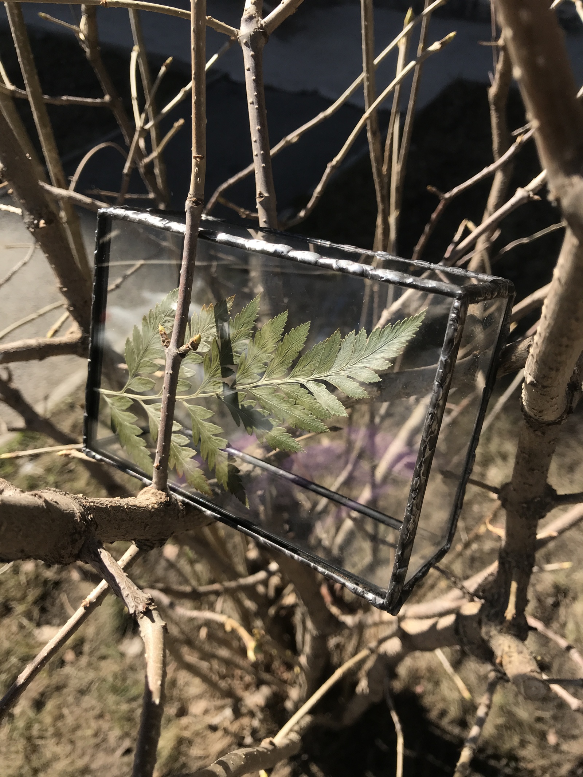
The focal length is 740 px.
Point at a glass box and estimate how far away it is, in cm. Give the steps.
Position in the image: (299, 388)
Edges: (94, 288), (467, 475)
Apparent size = √((467 - 94)² + (475 - 288)²) = 417 px
Real size ≈ 15.4 cm
Depth = focal length · real size / apparent size = 740 · 15.4 / 417 = 27.3 cm
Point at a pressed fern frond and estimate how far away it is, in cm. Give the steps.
Position in the image: (249, 383)
Edges: (111, 413), (414, 334)
Apparent size = √((414 - 111)² + (413 - 334)²) = 313 px
Real size ≈ 11.2 cm
Depth = focal length · real size / apparent size = 740 · 11.2 / 313 = 26.5 cm
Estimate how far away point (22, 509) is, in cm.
22.4
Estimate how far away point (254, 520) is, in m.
0.28
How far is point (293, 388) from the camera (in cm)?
25.7
